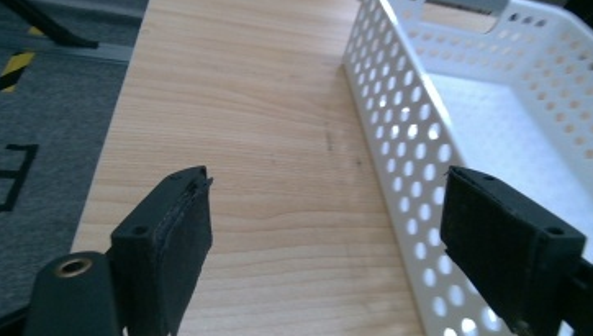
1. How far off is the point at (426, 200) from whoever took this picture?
194 millimeters.
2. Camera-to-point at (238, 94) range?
275 millimeters.
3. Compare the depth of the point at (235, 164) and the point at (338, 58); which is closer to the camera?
The point at (235, 164).
